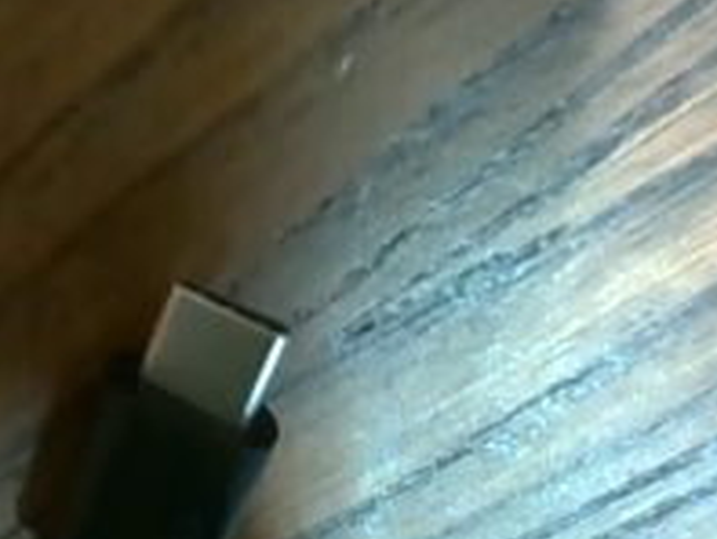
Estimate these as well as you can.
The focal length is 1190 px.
Query: Tell me the distance from the camera to point [194, 427]. Tell me briefly.
Result: 8.0 centimeters.
Query: What distance is point [333, 511] from the camera at? Tell me briefly.
Result: I'd say 9.1 centimeters.
Query: Camera distance of point [409, 420]? Tell me briefly.
Result: It's about 8.8 centimeters away.
